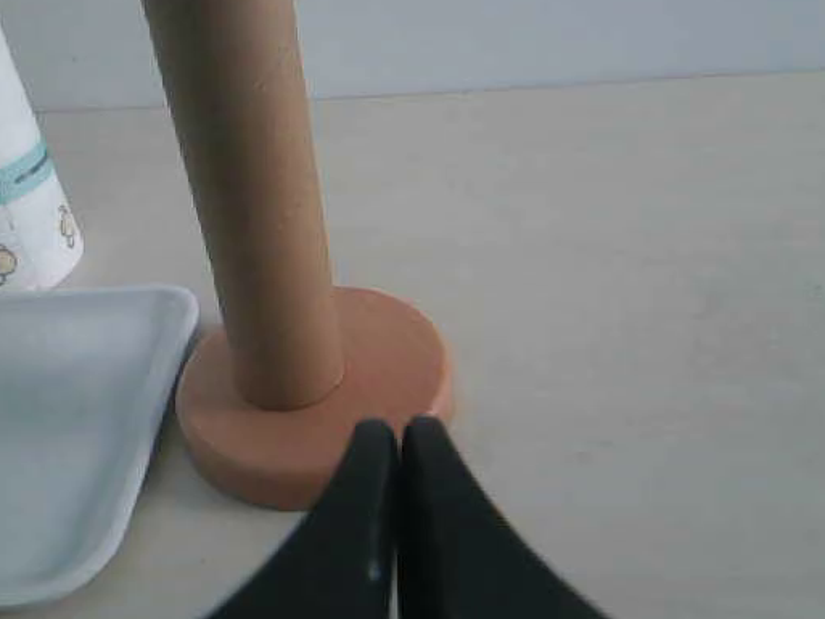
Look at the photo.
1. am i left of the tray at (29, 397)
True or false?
False.
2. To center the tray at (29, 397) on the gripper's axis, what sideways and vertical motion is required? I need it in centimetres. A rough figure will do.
18 centimetres left, 13 centimetres down.
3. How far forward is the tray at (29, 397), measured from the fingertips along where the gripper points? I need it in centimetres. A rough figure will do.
Roughly 25 centimetres.
